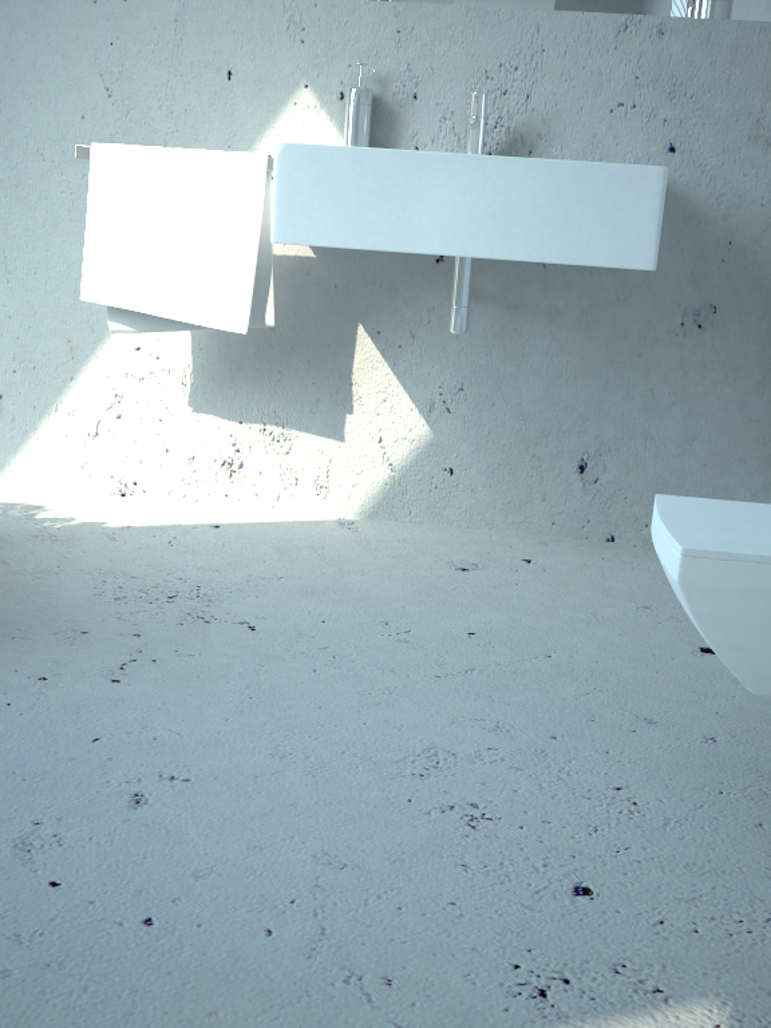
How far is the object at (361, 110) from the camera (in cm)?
273.1
